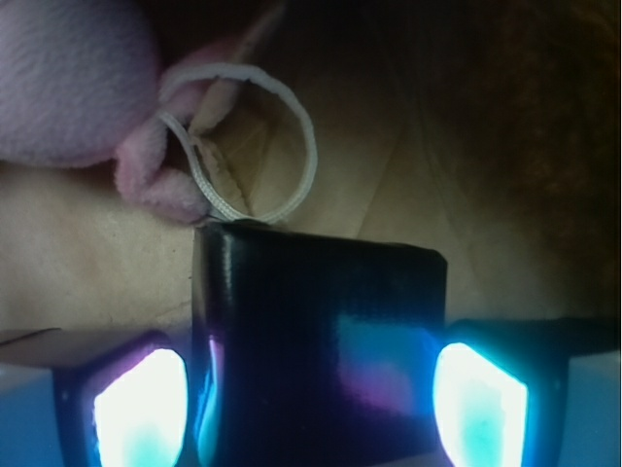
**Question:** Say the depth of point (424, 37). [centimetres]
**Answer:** 7.4 cm

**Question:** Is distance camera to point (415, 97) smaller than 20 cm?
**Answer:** yes

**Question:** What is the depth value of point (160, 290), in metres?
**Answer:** 0.073 m

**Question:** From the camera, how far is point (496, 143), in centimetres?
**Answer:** 7.7 cm

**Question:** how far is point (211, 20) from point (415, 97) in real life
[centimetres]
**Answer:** 5.4 cm

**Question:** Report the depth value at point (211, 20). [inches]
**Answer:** 3.0 in

